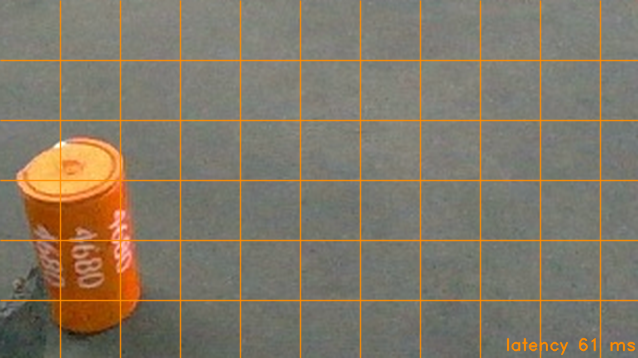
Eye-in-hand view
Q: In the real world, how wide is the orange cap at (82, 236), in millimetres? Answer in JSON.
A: {"answer_mm": 44}
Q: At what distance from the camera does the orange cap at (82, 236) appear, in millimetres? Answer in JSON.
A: {"answer_mm": 355}
